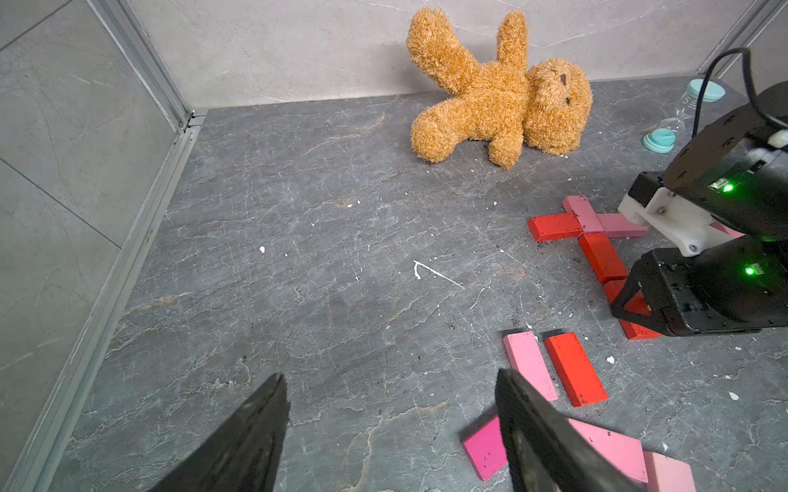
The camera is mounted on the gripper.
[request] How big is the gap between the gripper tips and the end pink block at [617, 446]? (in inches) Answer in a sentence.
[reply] The distance separating the end pink block at [617, 446] from the fingertips is 10.5 in.
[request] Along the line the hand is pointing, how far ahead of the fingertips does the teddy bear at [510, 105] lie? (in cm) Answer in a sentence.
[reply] The remaining forward travel before the fingers are even with the teddy bear at [510, 105] is 40.4 cm.
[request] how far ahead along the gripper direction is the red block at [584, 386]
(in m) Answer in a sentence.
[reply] The approach depth from the fingertips to the red block at [584, 386] is about 0.110 m.
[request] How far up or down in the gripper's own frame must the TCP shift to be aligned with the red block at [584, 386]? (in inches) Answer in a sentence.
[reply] The TCP, moving up or down in the gripper's frame to center on the red block at [584, 386], needs to go 5.9 in down.
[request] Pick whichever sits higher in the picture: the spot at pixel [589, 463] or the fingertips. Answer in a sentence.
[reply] The fingertips are higher in the picture.
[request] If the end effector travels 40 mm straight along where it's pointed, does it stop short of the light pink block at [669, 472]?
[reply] yes
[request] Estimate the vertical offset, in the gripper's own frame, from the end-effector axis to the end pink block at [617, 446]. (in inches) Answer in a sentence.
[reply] The up/down move of the end effector in its own frame that lines it up with the end pink block at [617, 446] is 6.7 in down.
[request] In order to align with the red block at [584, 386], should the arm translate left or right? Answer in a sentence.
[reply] Relative to my fingers, the red block at [584, 386] is on my right.
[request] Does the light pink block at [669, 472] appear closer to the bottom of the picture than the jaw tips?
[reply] Yes.
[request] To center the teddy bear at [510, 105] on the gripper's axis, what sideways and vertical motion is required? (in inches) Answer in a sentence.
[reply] The alignment correction needed for the teddy bear at [510, 105] in the end effector's frame is 7.2 in right and 2.6 in up.
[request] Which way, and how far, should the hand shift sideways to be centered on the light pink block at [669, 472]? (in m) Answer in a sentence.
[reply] The sideways correction needed to align the end effector with the light pink block at [669, 472] is 0.228 m right.
